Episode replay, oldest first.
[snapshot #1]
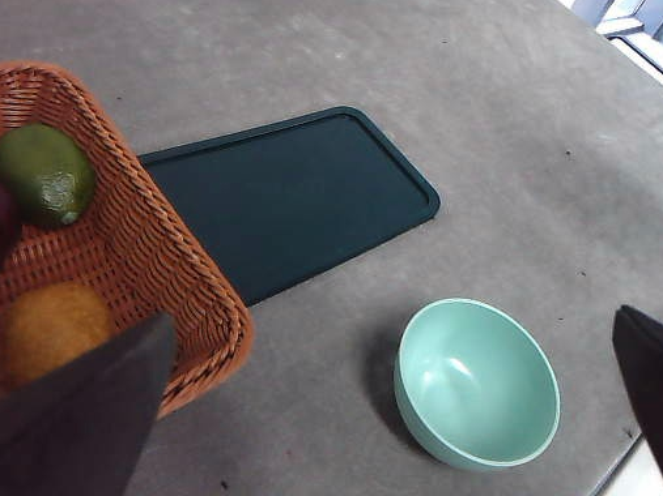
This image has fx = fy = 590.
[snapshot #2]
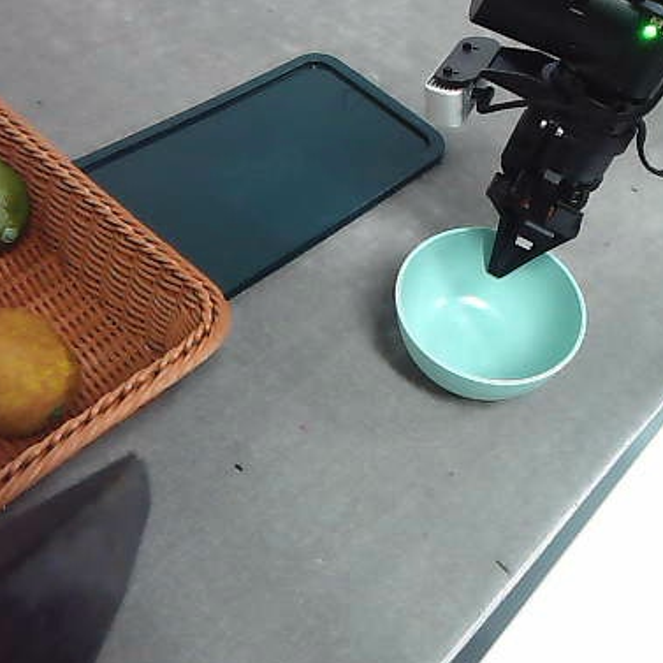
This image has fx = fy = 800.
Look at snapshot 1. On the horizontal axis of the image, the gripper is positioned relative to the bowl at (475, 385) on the left.
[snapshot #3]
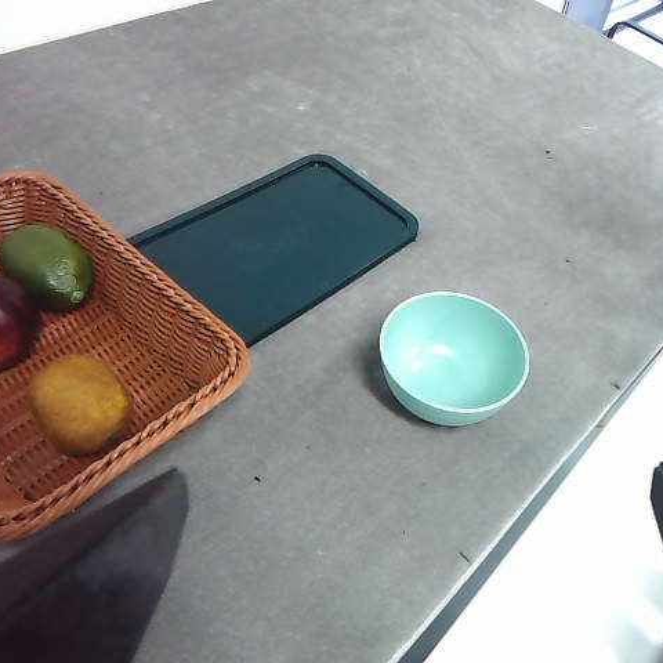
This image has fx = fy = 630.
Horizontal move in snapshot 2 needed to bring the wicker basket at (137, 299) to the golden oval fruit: left.
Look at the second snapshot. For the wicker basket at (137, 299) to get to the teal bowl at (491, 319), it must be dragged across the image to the right.
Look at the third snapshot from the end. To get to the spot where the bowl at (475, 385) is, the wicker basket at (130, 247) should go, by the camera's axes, 9.5 inches right, 4.4 inches down and 1.8 inches forward.
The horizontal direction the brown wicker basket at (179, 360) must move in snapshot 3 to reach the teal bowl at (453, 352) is right.
